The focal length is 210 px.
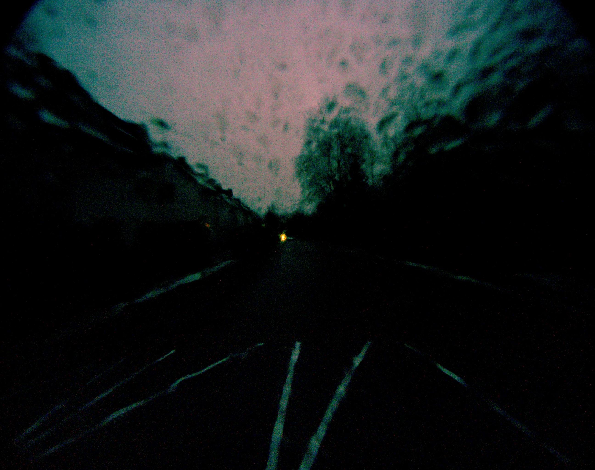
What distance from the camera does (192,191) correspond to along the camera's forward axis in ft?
49.2

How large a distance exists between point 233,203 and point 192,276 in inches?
664

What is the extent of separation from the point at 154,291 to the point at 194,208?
34.9 ft

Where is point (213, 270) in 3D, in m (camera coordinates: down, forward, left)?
(1.44, 9.02, 3.67)

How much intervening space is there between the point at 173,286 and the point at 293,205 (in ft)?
103

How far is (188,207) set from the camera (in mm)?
15064

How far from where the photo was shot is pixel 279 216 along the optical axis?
51548 mm

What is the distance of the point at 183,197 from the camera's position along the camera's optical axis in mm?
14994

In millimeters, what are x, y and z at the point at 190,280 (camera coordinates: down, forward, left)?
(1506, 7317, 3776)

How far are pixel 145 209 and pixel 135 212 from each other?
5963mm

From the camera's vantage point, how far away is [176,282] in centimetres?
700

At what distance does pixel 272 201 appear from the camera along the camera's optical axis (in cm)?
5133

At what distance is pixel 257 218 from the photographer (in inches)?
1422

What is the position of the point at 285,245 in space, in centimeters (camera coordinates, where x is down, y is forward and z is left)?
(131, 3351, 212)

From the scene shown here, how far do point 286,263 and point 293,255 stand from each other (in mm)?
4797

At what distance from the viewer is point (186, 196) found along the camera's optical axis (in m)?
15.0

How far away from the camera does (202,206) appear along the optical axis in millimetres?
15303
